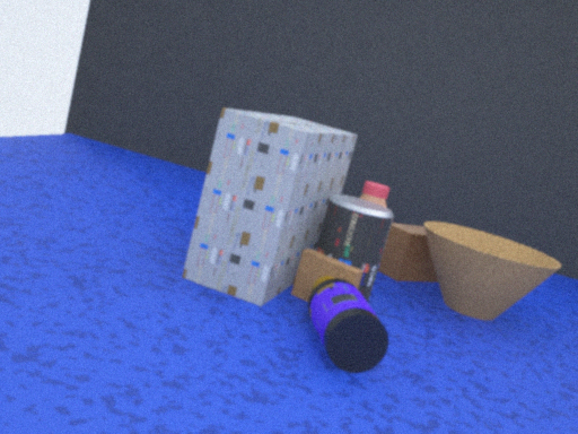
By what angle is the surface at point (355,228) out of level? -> 90 deg
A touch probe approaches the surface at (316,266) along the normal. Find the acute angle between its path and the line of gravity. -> 90 deg
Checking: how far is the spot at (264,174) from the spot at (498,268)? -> 30 cm
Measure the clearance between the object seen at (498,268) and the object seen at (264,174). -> 11 cm
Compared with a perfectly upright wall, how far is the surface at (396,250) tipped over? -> 0 deg
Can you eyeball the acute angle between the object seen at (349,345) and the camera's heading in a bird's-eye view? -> 11 deg
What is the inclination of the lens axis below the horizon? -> 11 deg
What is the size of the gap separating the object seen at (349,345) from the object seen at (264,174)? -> 4 cm
